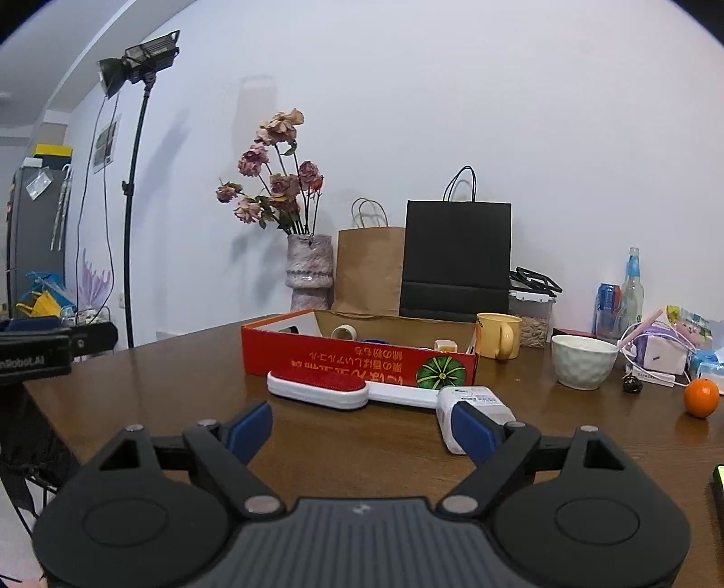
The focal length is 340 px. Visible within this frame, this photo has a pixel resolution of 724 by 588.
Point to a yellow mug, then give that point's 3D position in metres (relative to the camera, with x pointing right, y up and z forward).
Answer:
(498, 335), at (0.253, -0.018, 0.597)

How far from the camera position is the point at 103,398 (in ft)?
1.106

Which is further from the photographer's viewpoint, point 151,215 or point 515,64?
point 151,215

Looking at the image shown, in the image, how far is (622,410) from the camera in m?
0.350

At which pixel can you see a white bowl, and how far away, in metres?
(584, 362), 0.417 metres

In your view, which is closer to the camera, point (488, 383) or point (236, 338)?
point (488, 383)

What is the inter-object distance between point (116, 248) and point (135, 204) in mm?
316

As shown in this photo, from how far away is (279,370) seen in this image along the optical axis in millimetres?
419

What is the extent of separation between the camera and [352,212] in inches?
36.94

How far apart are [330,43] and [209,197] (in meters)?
0.742

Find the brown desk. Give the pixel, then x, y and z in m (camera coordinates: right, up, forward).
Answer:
[181, 385], at (-0.254, -0.083, 0.417)

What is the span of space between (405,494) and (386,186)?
2.742ft

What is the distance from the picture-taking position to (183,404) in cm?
35.7

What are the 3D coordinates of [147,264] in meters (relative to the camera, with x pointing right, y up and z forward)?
(-1.045, 0.295, 1.369)

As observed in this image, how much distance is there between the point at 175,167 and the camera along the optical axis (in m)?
1.212

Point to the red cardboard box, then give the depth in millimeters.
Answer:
(358, 360), 414 millimeters

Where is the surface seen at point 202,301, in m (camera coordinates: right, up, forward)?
(-0.640, 0.095, 1.236)

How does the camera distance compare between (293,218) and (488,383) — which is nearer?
(488,383)

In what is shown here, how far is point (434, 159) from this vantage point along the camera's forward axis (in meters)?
0.821

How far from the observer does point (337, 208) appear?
953 millimetres

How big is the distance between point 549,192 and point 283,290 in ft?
2.797
